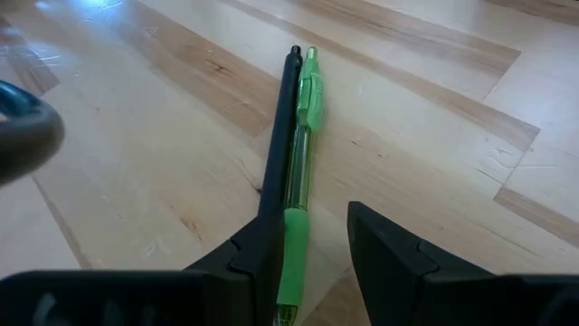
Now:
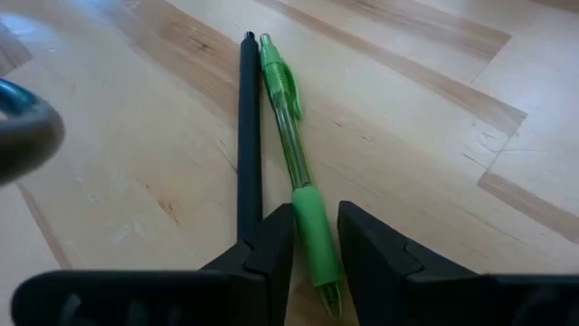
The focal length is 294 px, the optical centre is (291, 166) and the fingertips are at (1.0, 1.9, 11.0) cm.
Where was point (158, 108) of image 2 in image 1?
[179, 128]
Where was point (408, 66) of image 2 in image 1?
[418, 83]
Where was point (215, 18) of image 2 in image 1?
[229, 40]
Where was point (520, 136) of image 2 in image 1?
[534, 151]
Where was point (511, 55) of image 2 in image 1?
[521, 71]
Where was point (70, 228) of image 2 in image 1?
[98, 246]
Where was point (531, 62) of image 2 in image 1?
[541, 77]
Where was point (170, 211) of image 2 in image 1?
[194, 229]
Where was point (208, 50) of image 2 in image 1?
[224, 71]
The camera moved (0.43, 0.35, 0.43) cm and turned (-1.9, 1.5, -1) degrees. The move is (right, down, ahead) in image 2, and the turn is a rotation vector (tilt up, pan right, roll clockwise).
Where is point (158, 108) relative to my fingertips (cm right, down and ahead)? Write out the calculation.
In image 1: (179, 128)
Lens distortion: small
Corrected for the turn = (179, 128) rotated by (1.9, -1.5, 1) degrees = (170, 116)
Disparity in x = 170 - 158 = 12 px
Pixels from centre = 170 - 291 = -121 px
Depth = (focal length × move right - pixels from centre × move ahead) / disparity = (294 × 0.43 - (-121) × 0.43) / 12 = (126.42 - (-52.03)) / 12 = 178.45 / 12 = 14.9 cm
Right of the camera = (x - centre x) × depth / focal length = (158 - 291) × 14.9 / 294 = -6.7 cm
Down from the camera = (y - centre y) × depth / focal length = (108 - 166) × 14.9 / 294 = -2.9 cm
Offset = (right, down, depth) - fingertips = (-6.7, -2.9, 14.9) - (1.0, 1.9, 11.0) = (-7.7, -4.8, 3.9) cm
Would closing now pinch that exact spot? no
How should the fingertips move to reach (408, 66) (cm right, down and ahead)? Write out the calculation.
In image 1: (418, 83)
Lens distortion: small
Corrected for the turn = (418, 83) rotated by (1.9, -1.5, 1) degrees = (412, 76)
Disparity in y = 76 - 66 = 10 px
Pixels from centre = 76 - 166 = -90 px
Depth = (focal length × move down - pixels from centre × move ahead) / disparity = (294 × 0.35 - (-90) × 0.43) / 10 = (102.9 - (-38.7)) / 10 = 141.6 / 10 = 14.2 cm
Right of the camera = (x - centre x) × depth / focal length = (408 - 291) × 14.2 / 294 = 5.7 cm
Down from the camera = (y - centre y) × depth / focal length = (66 - 166) × 14.2 / 294 = -4.8 cm
Offset = (right, down, depth) - fingertips = (5.7, -4.8, 14.2) - (1.0, 1.9, 11.0) = (4.7, -6.7, 3.2) cm
Would closing now pinch that exact spot? no
